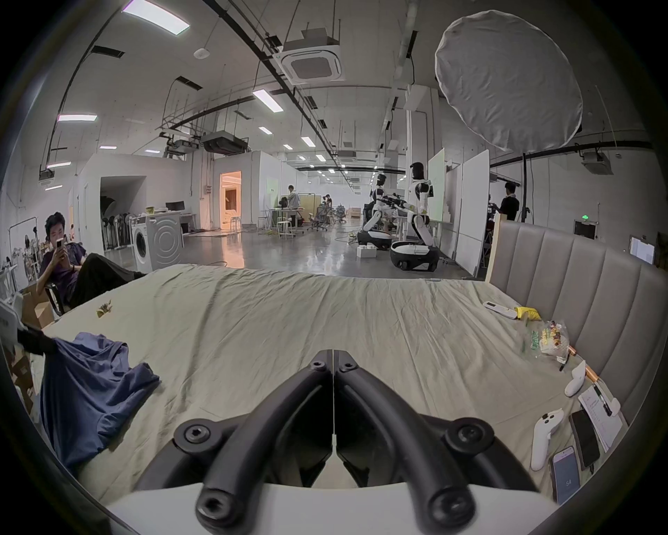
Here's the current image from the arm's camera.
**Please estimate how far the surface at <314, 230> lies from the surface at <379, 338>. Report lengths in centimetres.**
626.4 cm

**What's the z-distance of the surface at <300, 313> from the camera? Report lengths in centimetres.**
60.8 cm

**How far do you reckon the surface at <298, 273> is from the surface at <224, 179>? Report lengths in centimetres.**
786.1 cm

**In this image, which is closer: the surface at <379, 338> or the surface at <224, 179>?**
the surface at <379, 338>

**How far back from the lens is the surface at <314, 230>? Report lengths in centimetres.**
653.4 cm

